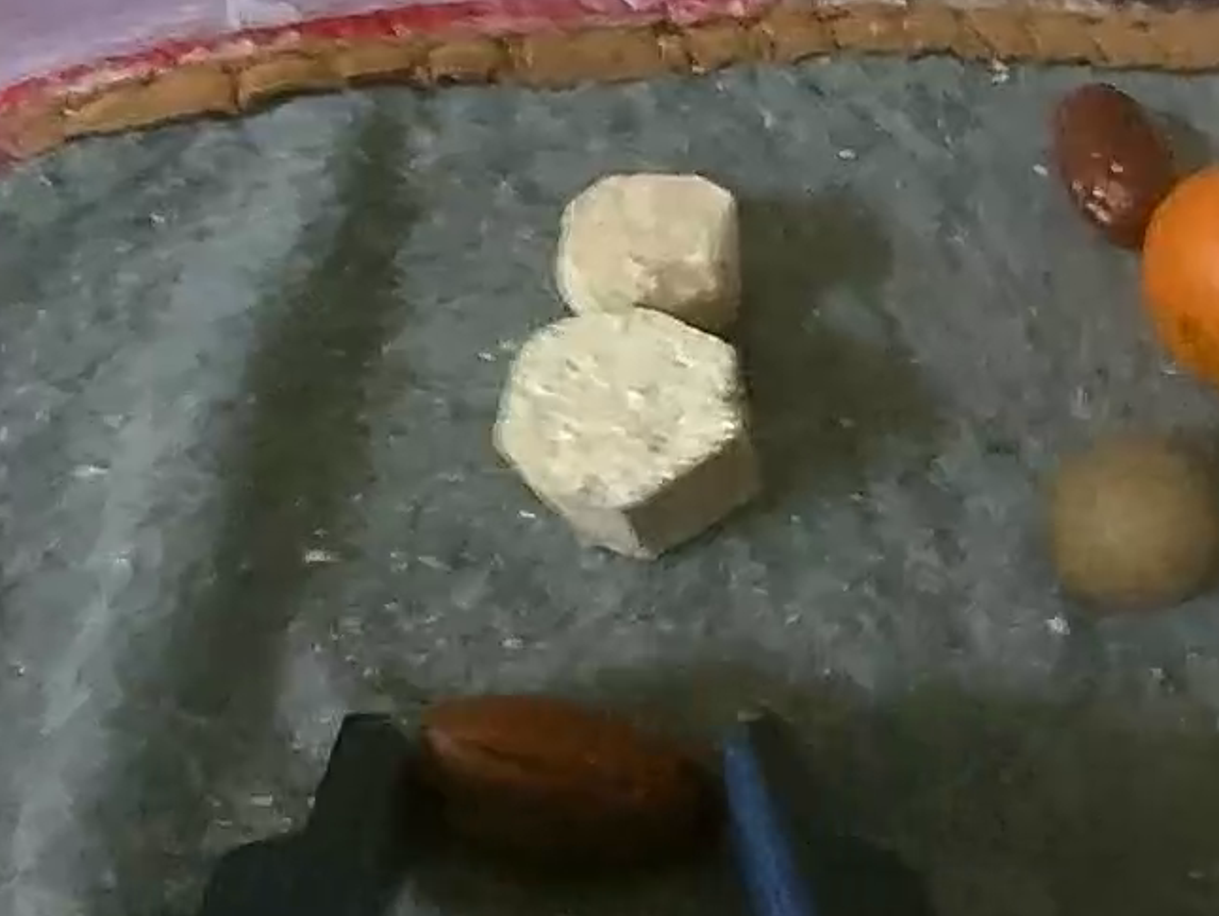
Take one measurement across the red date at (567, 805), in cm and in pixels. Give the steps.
Physical size: about 1.8 cm
Endpoints: (565, 870), (571, 700)
Size in the image = sqrt((571 - 565)^2 + (870 - 700)^2) = 170 px
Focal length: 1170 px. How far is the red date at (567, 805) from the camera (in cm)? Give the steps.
Depth = focal length * physical size / size in the image = 1170 * 1.8 / 170 = 12.4 cm
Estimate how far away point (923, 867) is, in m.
0.120
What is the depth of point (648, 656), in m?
0.134
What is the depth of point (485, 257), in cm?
16.4
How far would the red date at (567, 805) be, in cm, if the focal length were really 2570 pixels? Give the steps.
Depth = focal length * physical size / size in the image = 2570 * 1.8 / 170 = 27.2 cm
